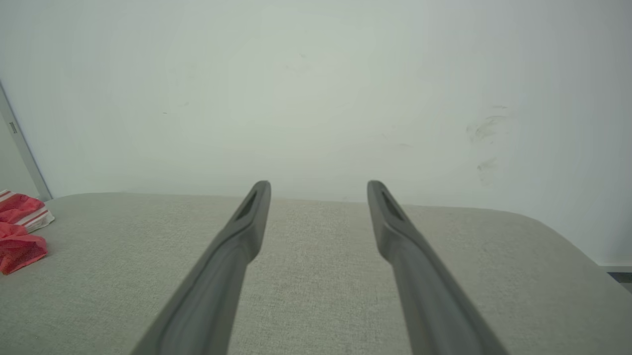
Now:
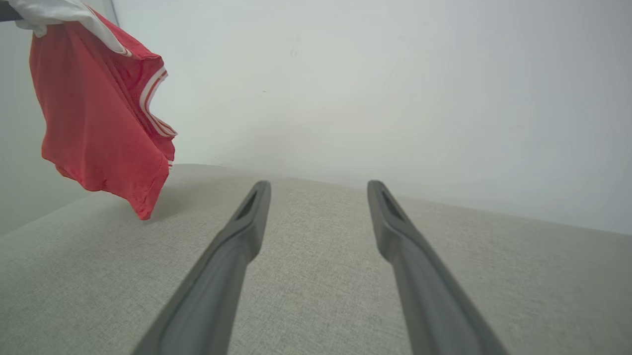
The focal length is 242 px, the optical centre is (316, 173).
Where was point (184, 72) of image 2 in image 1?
[70, 94]
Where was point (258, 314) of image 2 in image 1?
[154, 316]
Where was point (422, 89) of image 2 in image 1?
[308, 108]
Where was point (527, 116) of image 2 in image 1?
[386, 127]
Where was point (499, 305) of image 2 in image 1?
[349, 269]
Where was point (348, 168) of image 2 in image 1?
[256, 181]
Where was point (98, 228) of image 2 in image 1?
out of view
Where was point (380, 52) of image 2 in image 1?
[270, 78]
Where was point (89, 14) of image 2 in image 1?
out of view
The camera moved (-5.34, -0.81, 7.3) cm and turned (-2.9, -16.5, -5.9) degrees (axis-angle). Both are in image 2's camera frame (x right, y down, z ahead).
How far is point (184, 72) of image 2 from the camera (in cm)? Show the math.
In image 1: (70, 94)
Lens distortion: too large to triangulate
Depth by eye ≈ 79.5 cm
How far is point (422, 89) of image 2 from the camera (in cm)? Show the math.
In image 1: (308, 108)
Lens distortion: small
Corrected for the turn = (308, 108) rotated by (2.9, 16.5, 5.9) degrees = (387, 95)
Disparity in x = 387 - 422 = -35 px
Pixels from centre = 387 - 316 = 71 px
Depth = (focal length * move right - pixels from centre * move ahead) / disparity = (242 * (-5.34) - 71 * 7.3) / (-35) = (-1292.28 - 518.3) / (-35) = -1810.58 / (-35) = 51.7 cm
